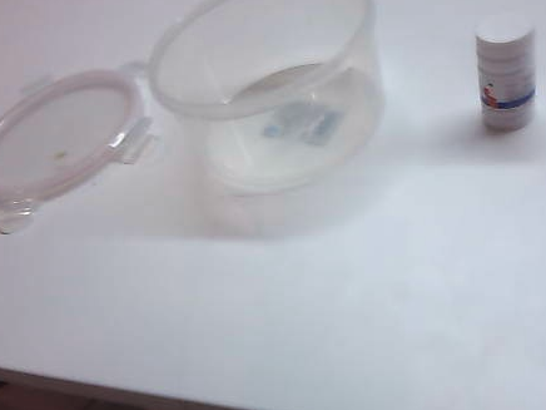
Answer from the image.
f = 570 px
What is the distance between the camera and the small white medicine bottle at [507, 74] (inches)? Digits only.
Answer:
12.9
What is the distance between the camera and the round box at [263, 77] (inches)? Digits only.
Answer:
18.5
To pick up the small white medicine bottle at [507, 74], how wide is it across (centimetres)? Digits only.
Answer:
3.2
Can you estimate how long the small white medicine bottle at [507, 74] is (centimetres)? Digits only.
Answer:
6.8
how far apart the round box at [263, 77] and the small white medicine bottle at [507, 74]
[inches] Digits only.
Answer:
8.5
